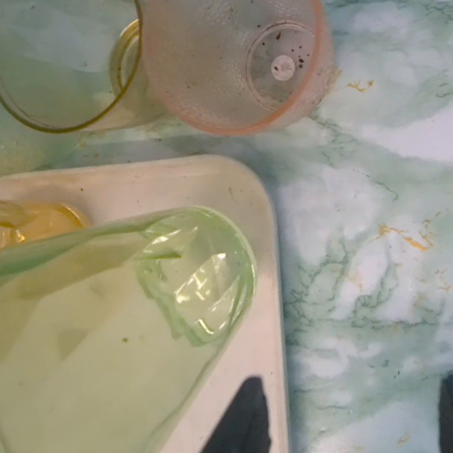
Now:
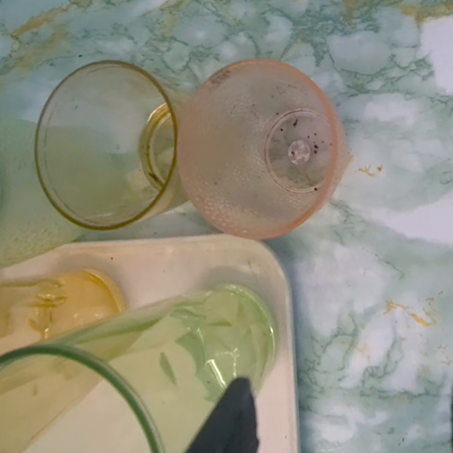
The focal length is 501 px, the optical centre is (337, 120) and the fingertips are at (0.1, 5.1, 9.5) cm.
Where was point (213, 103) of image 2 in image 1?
out of view
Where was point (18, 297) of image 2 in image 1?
out of view
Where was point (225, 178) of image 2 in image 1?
[200, 85]
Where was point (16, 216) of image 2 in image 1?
out of view
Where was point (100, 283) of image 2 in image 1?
[68, 213]
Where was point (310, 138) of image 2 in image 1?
[295, 52]
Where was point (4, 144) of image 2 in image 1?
out of view
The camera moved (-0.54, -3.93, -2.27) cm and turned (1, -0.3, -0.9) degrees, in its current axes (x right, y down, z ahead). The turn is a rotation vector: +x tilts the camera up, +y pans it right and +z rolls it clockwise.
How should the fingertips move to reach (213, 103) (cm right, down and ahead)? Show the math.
Same point in image 1: out of view, so can't triangulate
Depth by eye ≈ 22.7 cm
Right of the camera = (x - centre x) · depth / focal length = (213 - 337) · 22.7 / 501 = -5.6 cm
Down from the camera = (y - centre y) · depth / focal length = (103 - 120) · 22.7 / 501 = -0.8 cm
From the fingertips = (right, down, depth) - fingertips = (-5.6, -0.8, 22.7) - (0.1, 5.1, 9.5) = (-5.7, -5.9, 13.2) cm
Is that point where the fingertips would close? no
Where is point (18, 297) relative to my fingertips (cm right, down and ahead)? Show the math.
Same point in image 1: out of view, so can't triangulate
Depth by eye ≈ 23.6 cm
Right of the camera ≈ -15.1 cm
Down from the camera ≈ 7.8 cm
From the fingertips = (right, down, depth) - fingertips = (-15.1, 7.8, 23.6) - (0.1, 5.1, 9.5) = (-15.2, 2.7, 14.1) cm
Is that point where the fingertips would close? no
